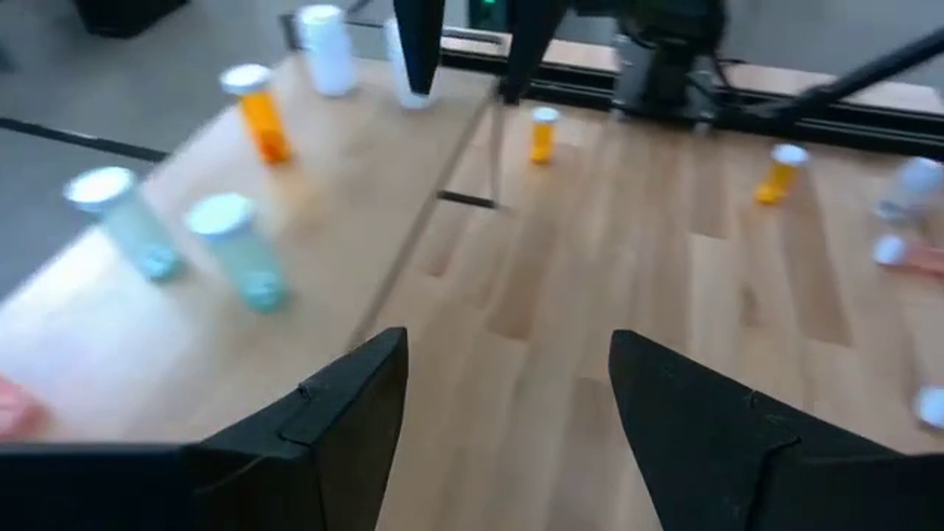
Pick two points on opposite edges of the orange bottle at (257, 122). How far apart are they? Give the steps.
Actual span ≈ 6.5 cm
Edges: (243, 66), (268, 163)
Apparent span = sqrt((268 - 243)^2 + (163 - 66)^2) = 100 px
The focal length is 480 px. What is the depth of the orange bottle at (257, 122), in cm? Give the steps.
Depth = focal length * actual span / apparent span = 480 * 6.5 / 100 = 31.2 cm
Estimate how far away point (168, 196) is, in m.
0.312
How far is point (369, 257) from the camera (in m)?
0.275
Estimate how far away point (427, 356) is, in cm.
40.0
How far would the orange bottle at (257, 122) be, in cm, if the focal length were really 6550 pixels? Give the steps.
Depth = focal length * actual span / apparent span = 6550 * 6.5 / 100 = 425.8 cm
